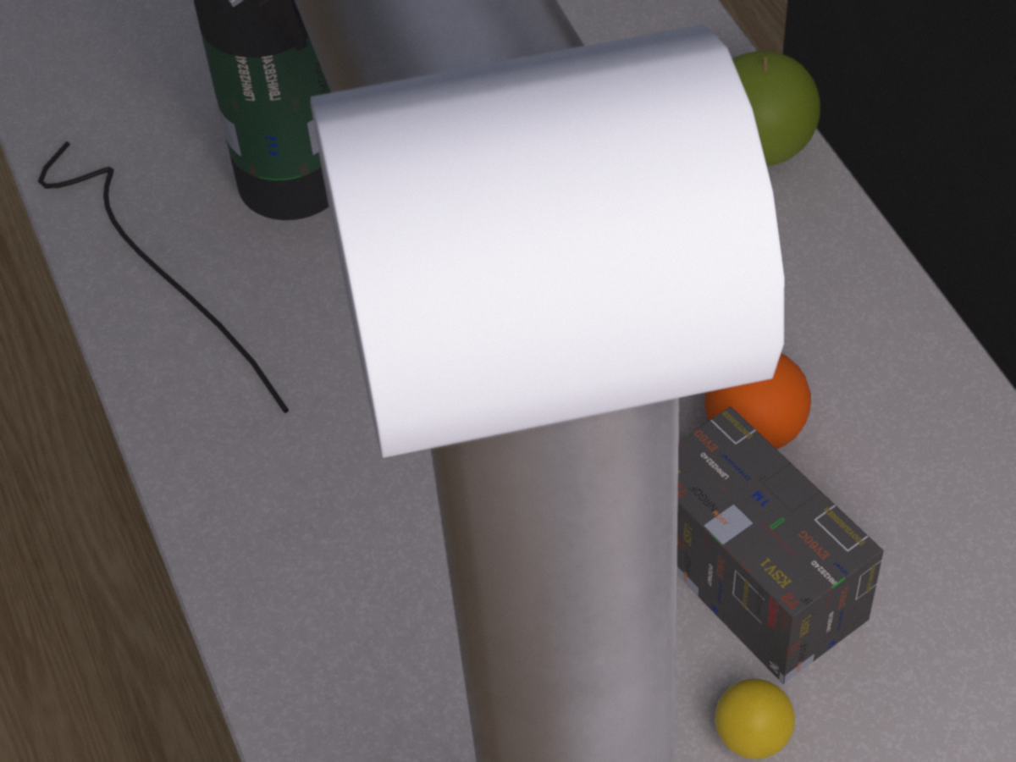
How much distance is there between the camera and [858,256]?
1.25 meters

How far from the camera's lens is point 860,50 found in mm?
1788

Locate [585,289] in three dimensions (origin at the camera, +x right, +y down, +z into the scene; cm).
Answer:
(1.7, -2.1, 43.0)

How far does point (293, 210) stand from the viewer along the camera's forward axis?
1283 mm

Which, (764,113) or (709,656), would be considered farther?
(764,113)

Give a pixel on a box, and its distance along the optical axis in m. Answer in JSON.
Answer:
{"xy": [769, 547], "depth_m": 1.032}

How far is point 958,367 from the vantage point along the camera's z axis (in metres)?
1.19

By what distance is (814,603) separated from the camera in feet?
3.32

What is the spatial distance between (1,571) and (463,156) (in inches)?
72.35

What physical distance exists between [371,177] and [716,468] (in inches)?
26.01

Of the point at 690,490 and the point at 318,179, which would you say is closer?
the point at 690,490

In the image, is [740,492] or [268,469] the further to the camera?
[268,469]

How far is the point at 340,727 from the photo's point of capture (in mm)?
1064

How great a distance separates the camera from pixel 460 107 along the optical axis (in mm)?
438

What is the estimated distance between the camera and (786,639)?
1.03 metres

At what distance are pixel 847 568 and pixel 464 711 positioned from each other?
22.7 centimetres

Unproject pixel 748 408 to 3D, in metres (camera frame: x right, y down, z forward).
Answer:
(0.141, 0.016, 1.119)

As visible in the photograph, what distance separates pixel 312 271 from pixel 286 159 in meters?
0.08
